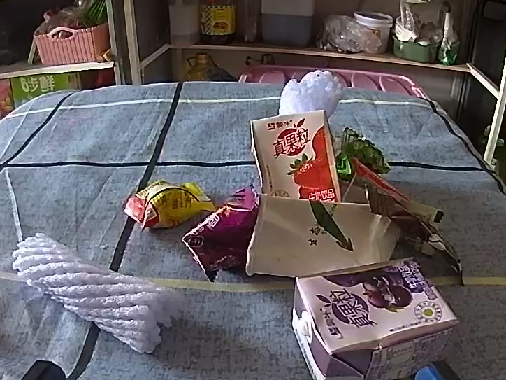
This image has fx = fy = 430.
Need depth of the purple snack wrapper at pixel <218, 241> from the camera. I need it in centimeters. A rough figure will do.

25 centimeters

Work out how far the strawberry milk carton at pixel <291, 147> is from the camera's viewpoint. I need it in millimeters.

269 millimeters

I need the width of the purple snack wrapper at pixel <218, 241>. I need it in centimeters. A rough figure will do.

3 centimeters

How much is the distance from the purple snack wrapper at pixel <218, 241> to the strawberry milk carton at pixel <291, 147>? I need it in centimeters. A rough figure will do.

8 centimeters

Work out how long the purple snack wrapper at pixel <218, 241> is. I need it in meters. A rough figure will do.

0.04 meters

